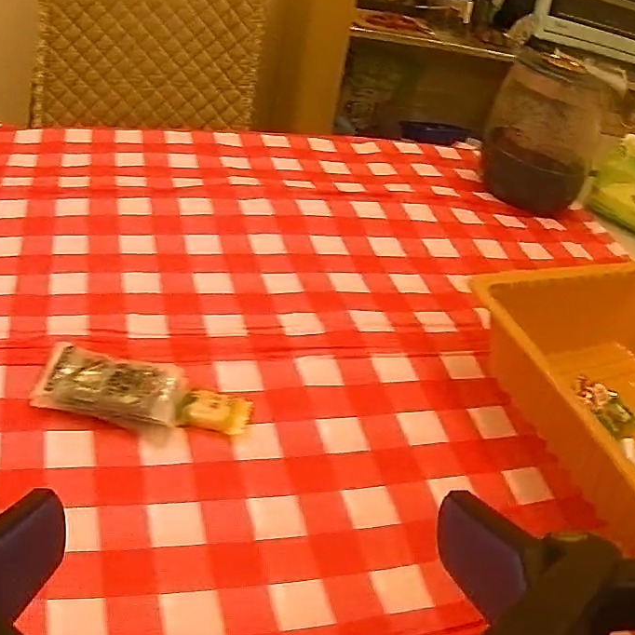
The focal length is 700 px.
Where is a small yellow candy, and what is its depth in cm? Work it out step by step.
Pixel: (216, 411)
Edges: (182, 405), (249, 420)
Size in pixels = sqrt((249 - 182)^2 + (420 - 405)^2) = 69 px
True size: about 4.2 cm
Depth = focal length * true size / size in pixels = 700 * 4.2 / 69 = 42.6 cm
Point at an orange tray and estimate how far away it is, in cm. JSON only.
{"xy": [551, 292], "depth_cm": 49.0}
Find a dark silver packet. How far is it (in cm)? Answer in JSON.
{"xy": [109, 385], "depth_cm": 40.3}
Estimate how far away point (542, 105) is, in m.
0.656
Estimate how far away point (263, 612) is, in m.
0.322
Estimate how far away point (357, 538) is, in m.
0.363
